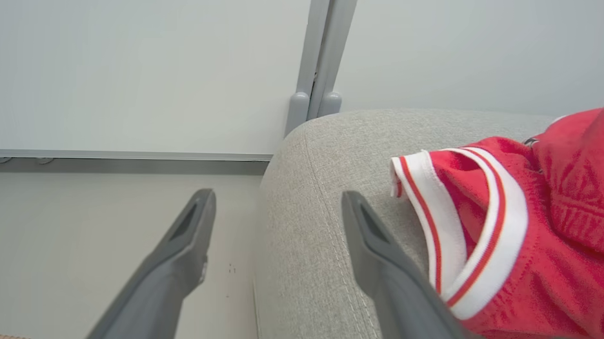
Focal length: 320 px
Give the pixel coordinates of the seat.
(318, 278)
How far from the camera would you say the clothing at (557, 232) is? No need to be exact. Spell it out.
six inches
